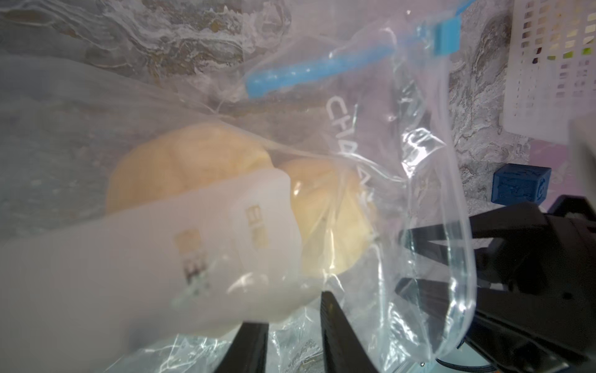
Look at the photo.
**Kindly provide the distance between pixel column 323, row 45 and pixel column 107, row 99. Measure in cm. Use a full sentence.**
In the real scene, pixel column 323, row 45 and pixel column 107, row 99 are separated by 14 cm, point to point.

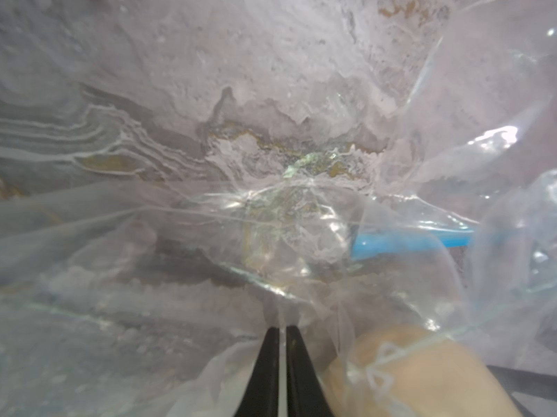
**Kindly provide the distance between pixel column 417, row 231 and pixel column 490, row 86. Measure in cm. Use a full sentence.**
In the real scene, pixel column 417, row 231 and pixel column 490, row 86 are separated by 8 cm, point to point.

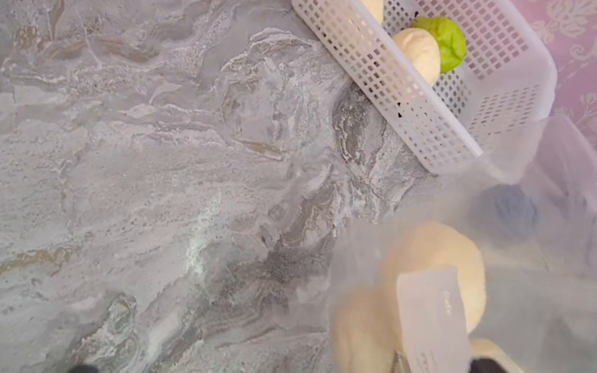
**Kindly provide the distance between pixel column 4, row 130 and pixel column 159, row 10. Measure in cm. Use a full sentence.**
In the real scene, pixel column 4, row 130 and pixel column 159, row 10 are separated by 19 cm, point to point.

